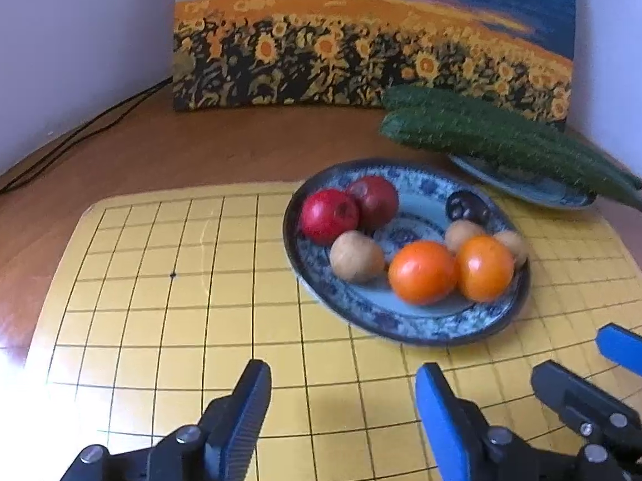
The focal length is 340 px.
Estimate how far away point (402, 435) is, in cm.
13.5
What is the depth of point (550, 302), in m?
0.188
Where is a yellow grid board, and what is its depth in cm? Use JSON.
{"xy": [171, 289], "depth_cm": 16.9}
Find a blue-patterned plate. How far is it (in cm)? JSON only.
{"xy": [520, 181], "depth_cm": 26.5}
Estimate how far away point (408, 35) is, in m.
0.291
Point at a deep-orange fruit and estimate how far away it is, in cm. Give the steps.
Position in the image: (421, 269)
Edge pixels: (396, 294), (449, 252)
Apparent size = √((449 − 396)² + (294 − 252)²) = 68 px
Physical size ≈ 3.3 cm
Depth = focal length × physical size ÷ apparent size = 340 × 3.3 ÷ 68 = 16.5 cm
